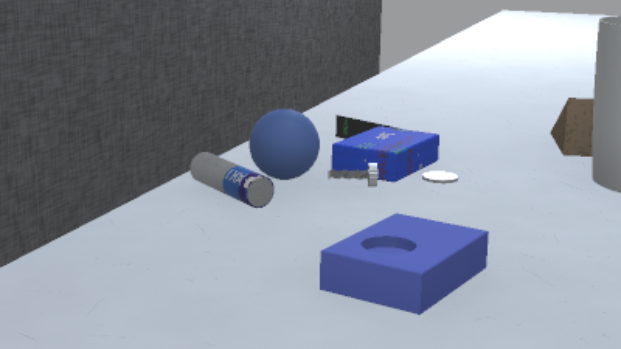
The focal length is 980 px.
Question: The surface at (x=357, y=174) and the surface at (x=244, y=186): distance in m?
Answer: 0.08

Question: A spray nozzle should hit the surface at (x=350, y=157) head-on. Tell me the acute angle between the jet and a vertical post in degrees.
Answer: 90

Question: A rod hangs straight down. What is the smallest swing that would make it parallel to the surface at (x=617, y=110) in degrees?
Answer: 3

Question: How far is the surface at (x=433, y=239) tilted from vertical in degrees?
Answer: 90

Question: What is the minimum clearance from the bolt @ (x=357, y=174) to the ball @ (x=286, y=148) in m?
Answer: 0.01

